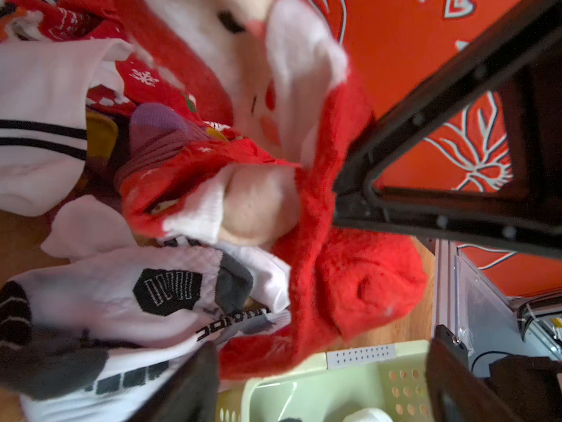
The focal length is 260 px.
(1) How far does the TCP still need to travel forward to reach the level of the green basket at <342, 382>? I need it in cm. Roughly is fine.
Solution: Still 10 centimeters.
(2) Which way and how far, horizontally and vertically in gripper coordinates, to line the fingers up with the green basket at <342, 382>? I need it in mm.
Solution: Shift 24 millimeters right and 191 millimeters down.
